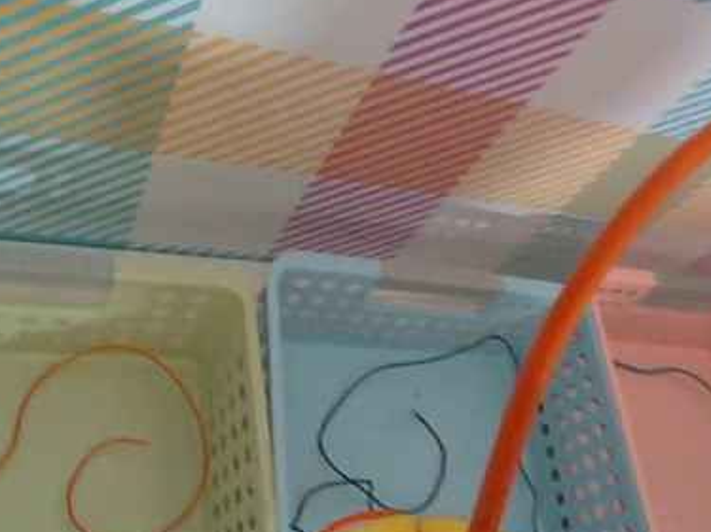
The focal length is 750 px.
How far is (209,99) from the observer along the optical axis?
0.361 m

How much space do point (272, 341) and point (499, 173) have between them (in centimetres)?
18.1

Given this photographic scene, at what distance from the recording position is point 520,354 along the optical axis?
49.5cm

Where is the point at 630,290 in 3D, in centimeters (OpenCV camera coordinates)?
(18.5, 1.6, 48.7)

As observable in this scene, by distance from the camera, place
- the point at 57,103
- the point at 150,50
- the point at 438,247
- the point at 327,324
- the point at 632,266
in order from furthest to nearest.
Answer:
the point at 632,266 > the point at 438,247 > the point at 327,324 > the point at 57,103 > the point at 150,50

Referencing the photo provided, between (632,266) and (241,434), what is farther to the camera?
(632,266)

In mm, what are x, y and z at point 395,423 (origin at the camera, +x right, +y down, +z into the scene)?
(25, 96, 452)

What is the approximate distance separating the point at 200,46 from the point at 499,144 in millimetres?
177

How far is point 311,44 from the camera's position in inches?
13.32

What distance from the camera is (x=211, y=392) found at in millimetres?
394

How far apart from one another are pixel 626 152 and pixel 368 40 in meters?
0.193

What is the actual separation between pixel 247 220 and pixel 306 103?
0.352 feet

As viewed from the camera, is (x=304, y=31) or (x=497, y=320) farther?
(x=497, y=320)

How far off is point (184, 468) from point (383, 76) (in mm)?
224

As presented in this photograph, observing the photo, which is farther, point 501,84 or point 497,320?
point 497,320

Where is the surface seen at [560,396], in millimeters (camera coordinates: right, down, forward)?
(131, 84, 467)

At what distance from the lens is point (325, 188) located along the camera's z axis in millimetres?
439

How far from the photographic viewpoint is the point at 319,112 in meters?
0.380

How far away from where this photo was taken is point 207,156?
0.399 m

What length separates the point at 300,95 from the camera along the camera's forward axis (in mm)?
367

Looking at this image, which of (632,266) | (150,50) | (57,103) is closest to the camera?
(150,50)

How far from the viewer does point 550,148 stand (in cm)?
43.2

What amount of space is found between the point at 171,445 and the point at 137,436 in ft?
0.059
